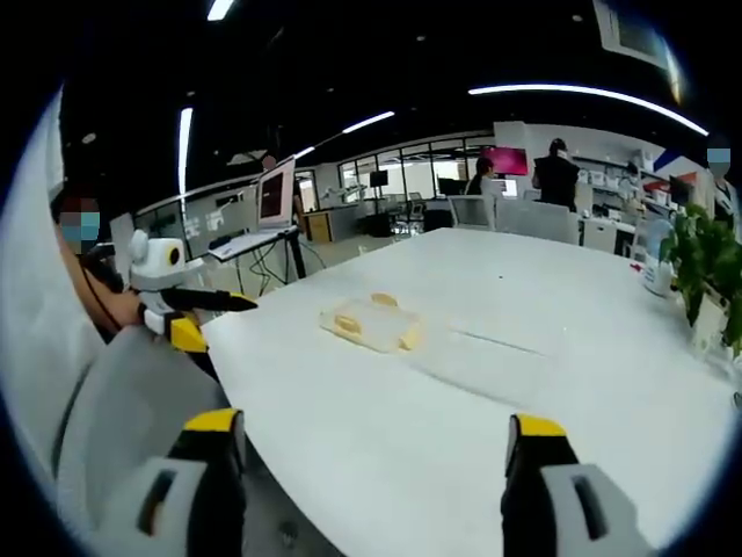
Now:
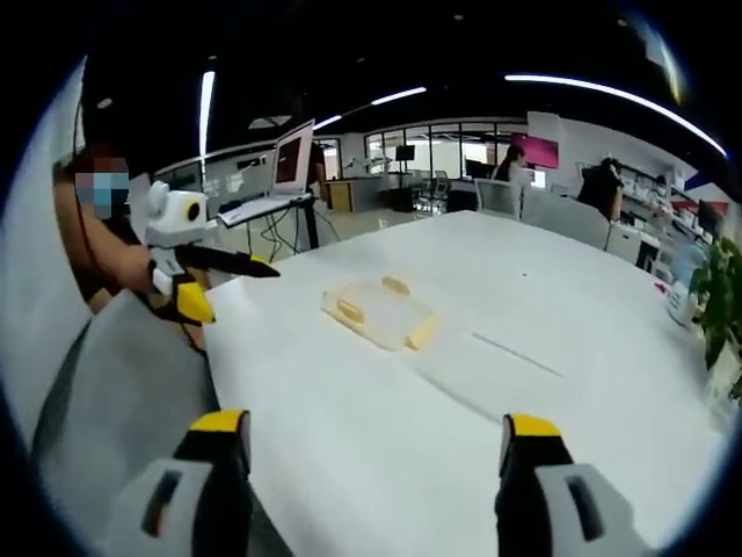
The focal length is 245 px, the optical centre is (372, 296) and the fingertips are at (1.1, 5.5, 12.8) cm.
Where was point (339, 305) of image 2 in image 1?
[336, 320]
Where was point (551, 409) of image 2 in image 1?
[542, 386]
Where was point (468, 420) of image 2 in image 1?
[466, 402]
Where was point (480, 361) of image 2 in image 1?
[470, 353]
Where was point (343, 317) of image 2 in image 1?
[341, 330]
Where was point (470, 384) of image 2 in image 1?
[463, 372]
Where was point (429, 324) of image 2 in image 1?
[417, 328]
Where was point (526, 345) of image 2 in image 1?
[510, 334]
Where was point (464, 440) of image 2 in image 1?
[465, 418]
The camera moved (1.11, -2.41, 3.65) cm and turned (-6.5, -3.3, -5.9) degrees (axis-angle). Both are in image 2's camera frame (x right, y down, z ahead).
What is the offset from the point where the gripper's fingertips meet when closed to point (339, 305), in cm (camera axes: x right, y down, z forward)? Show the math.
Match in image 1: (336, 320)
Lens distortion: small
Corrected for the turn = (336, 320) rotated by (6.5, 3.3, 5.9) degrees = (350, 289)
Parallax in y = 289 - 305 = -16 px
Pixels from centre = 289 - 296 = -7 px
Depth = (focal length · move down - pixels from centre · move ahead) / parallax = (245 · (-2.41) - (-7) · 3.65) / (-16) = (-590.45 - (-25.55)) / (-16) = -564.9 / (-16) = 35.3 cm
Right of the camera = (x - centre x) · depth / focal length = (339 - 372) · 35.3 / 245 = -4.8 cm
Down from the camera = (y - centre y) · depth / focal length = (305 - 296) · 35.3 / 245 = 1.3 cm
Offset = (right, down, depth) - fingertips = (-4.8, 1.3, 35.3) - (1.1, 5.5, 12.8) = (-5.9, -4.2, 22.5) cm
Between the fingers? no
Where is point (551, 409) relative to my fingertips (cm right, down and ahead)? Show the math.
Match in image 1: (542, 386)
Lens distortion: too large to triangulate
Depth by eye ≈ 19.3 cm
Right of the camera ≈ 19.6 cm
Down from the camera ≈ 12.2 cm
Offset = (right, down, depth) - fingertips = (19.6, 12.2, 19.3) - (1.1, 5.5, 12.8) = (18.5, 6.7, 6.5) cm
Between the fingers? no
